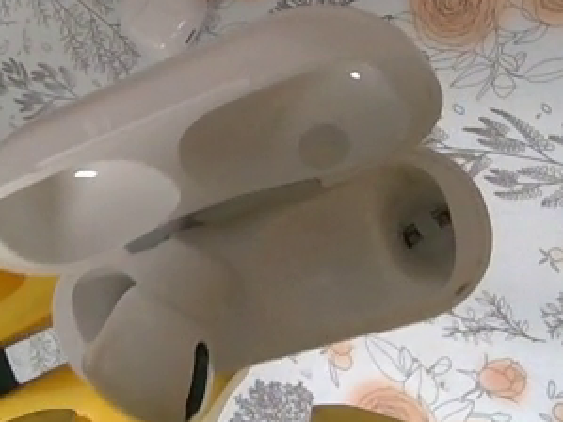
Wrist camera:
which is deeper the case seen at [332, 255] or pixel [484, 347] Pixel [484, 347].
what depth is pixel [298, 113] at Roughly 0.08 metres.
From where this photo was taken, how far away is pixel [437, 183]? Roughly 0.09 metres.
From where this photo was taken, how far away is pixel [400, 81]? Roughly 0.08 metres.
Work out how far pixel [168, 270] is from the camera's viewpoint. Roughly 0.09 metres.
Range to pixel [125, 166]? Roughly 0.08 metres.
